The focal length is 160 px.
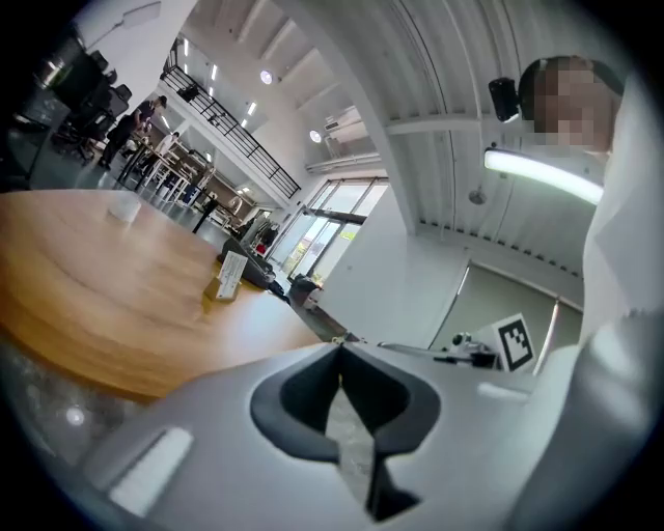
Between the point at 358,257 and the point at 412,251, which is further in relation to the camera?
the point at 358,257

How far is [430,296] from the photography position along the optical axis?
2.218 m

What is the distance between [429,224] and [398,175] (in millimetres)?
1304

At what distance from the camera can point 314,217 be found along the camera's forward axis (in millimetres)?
5216

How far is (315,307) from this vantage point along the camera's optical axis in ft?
10.437

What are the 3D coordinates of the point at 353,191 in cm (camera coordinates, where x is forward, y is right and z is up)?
(481.8, 61.1, 243.0)

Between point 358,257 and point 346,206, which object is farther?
point 346,206

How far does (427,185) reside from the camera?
6.295ft

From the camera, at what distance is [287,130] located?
14.967 feet

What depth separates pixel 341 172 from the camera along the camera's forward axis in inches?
197.63

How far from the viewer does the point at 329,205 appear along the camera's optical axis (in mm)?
5083

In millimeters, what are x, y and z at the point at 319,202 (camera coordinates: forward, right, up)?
(5463, -564, 2294)

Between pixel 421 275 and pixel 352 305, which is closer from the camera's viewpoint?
pixel 421 275

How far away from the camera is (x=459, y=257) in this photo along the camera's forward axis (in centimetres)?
219.1

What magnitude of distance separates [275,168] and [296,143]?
4.162 feet

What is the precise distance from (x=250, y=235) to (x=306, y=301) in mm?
3417

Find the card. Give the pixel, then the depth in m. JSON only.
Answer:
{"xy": [229, 277], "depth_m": 0.417}

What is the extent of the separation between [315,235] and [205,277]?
4403mm
